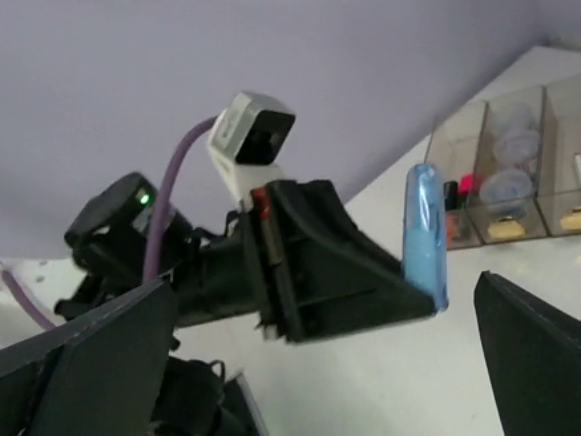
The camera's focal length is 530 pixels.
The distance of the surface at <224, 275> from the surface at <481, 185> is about 0.385 m.
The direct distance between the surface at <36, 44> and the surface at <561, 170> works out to 0.645 m.
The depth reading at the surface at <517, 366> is 0.110 m.
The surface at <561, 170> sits 0.615 m from the camera.
